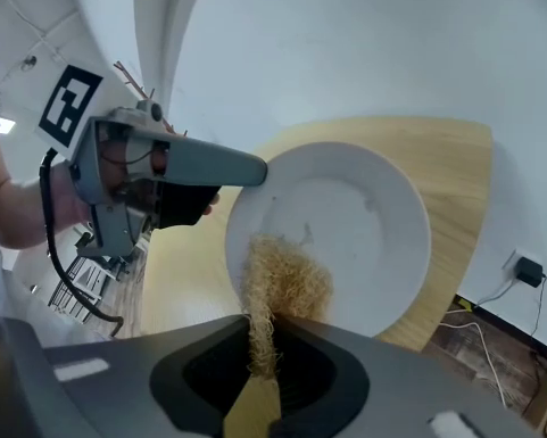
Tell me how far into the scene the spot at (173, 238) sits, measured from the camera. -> It's 14.0 inches away.
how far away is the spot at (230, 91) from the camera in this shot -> It's 25.9 inches away.
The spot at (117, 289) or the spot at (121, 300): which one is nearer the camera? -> It looks like the spot at (121, 300) is nearer.
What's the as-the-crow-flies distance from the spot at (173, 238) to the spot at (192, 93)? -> Approximately 41.6 inches.
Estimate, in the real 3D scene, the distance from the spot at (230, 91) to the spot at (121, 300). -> 135.8 inches
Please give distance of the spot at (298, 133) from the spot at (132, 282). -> About 135.9 inches.
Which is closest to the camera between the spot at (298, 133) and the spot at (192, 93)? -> It looks like the spot at (298, 133) is nearer.
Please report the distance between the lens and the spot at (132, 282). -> Approximately 92.9 inches.
